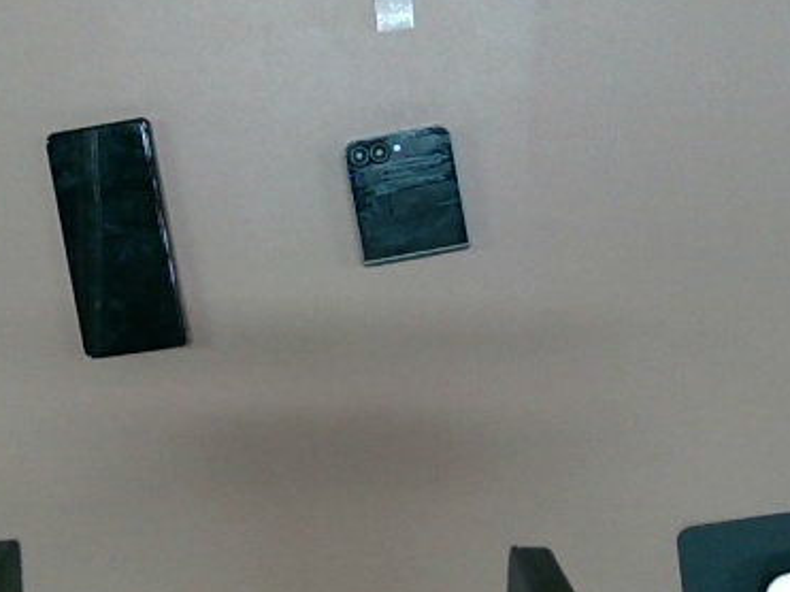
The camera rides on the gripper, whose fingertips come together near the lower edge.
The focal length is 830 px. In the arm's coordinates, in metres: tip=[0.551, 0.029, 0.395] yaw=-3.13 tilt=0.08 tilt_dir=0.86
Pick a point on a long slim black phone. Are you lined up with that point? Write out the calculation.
Long slim black phone: at (107, 179)
Going straight down, the gripper lands at: (337, 255)
Gap right in the image ≈ -0.153 m
Gap up in the image ≈ 0.054 m
Image right, in the arm's axes = (cos(yaw), sin(yaw)) = (cos(-3.13), sin(-3.13)) = (-1.000, -0.012)
Image up, in the arm's axes = (-sin(yaw), cos(yaw)) = (0.012, -1.000)
Move = gap right × image right + gap up × image up = -0.153 × (-1.000, -0.012) + 0.054 × (0.012, -1.000) = (0.154, -0.052) m
New position = tip + move = (0.551, 0.029) + (0.154, -0.052) = (0.705, -0.023) m
Length of the move = √(0.154² + (-0.052)²) = 0.163 m
Lined up (within 0.02 m)? 0.163 ≥ 0.02, so no
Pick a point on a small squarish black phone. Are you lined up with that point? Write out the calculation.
Small squarish black phone: at (405, 184)
Going straight down, the gripper lands at: (337, 255)
Gap right in the image ≈ 0.046 m
Gap up in the image ≈ 0.047 m
Image right, in the arm's axes = (cos(yaw), sin(yaw)) = (cos(-3.13), sin(-3.13)) = (-1.000, -0.012)
Image up, in the arm's axes = (-sin(yaw), cos(yaw)) = (0.012, -1.000)
Move = gap right × image right + gap up × image up = 0.046 × (-1.000, -0.012) + 0.047 × (0.012, -1.000) = (-0.045, -0.048) m
New position = tip + move = (0.551, 0.029) + (-0.045, -0.048) = (0.506, -0.019) m
Length of the move = √((-0.045)² + (-0.048)²) = 0.066 m
Lined up (within 0.02 m)? 0.066 ≥ 0.02, so no
